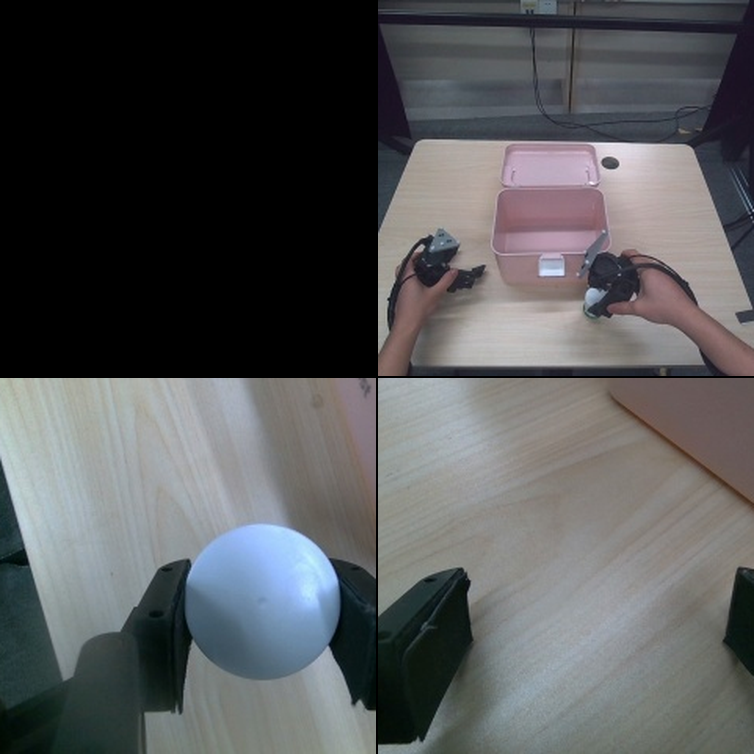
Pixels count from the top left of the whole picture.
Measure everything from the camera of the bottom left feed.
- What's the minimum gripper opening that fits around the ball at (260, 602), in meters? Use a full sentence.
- To fit around the ball at (260, 602), the fingers should spread 0.040 meters.
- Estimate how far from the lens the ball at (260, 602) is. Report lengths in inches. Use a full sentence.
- Relative to the camera, the ball at (260, 602) sits at a depth of 3.3 inches.
